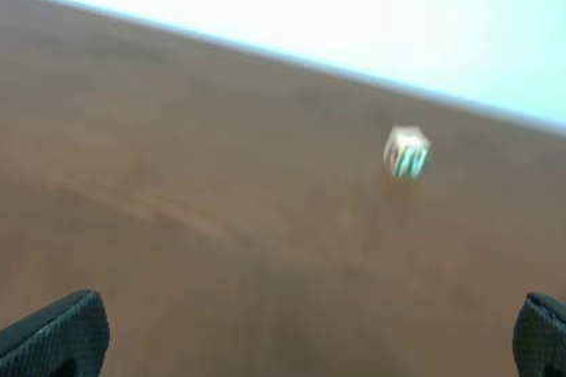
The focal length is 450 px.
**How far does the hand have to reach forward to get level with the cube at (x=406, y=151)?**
Roughly 12.1 in

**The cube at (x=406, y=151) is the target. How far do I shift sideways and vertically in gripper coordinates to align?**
Right by 3.6 in, down by 4.2 in

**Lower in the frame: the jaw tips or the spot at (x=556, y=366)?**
The spot at (x=556, y=366)

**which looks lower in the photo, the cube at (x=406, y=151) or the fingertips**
The fingertips

